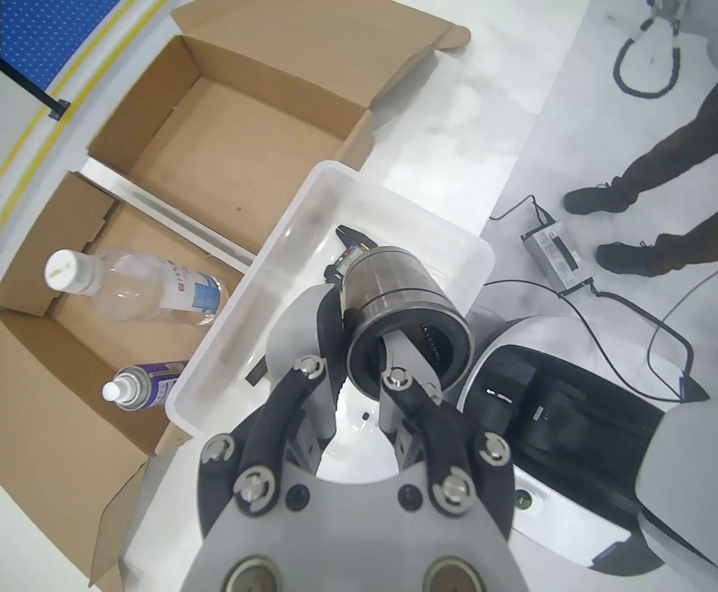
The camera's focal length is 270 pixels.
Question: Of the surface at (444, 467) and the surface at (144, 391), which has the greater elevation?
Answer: The surface at (444, 467).

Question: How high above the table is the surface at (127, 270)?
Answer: 14.1 cm.

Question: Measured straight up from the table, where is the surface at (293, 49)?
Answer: 5.6 cm.

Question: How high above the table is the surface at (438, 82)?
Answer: 0.0 cm.

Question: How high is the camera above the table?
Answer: 33.8 cm.

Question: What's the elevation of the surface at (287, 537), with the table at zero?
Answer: 28.1 cm.

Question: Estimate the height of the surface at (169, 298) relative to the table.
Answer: 10.1 cm.

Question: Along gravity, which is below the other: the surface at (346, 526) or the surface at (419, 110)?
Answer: The surface at (419, 110).

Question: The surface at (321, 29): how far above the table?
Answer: 3.5 cm.

